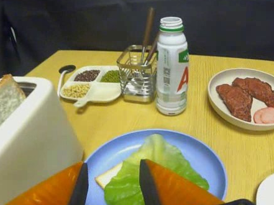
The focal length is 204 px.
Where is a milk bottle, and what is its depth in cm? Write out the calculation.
Location: (172, 66)
Opposite edges: (157, 66), (189, 66)
Size in the image = 189 − 157 = 32 px
Real size ≈ 5.6 cm
Depth = focal length × real size / size in the image = 204 × 5.6 / 32 = 35.7 cm
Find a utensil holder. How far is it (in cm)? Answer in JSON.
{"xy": [137, 80], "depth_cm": 43.3}
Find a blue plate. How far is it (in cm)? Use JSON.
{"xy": [206, 159], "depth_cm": 26.3}
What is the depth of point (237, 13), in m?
0.530
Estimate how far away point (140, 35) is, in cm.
69.9
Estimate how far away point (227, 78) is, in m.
0.454
